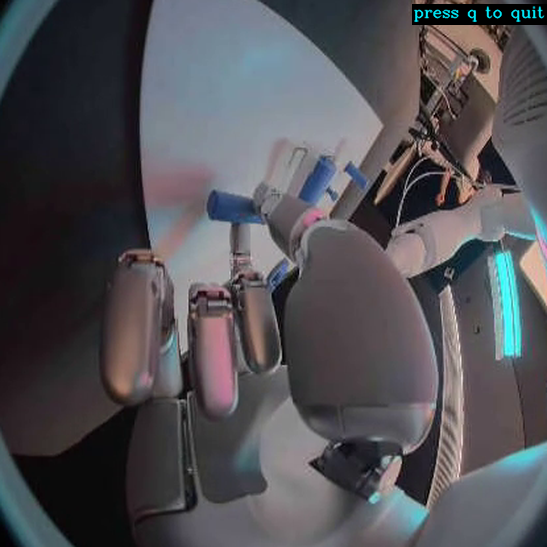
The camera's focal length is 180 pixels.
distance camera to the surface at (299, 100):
4 inches
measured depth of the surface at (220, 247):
7 inches
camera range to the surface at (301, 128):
5 inches
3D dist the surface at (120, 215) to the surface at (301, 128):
6 inches
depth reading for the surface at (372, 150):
13 inches
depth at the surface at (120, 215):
3 inches
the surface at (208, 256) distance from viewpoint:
7 inches
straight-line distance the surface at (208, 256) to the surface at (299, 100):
6 inches
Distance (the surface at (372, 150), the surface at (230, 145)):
14 inches
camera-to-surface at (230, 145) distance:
4 inches
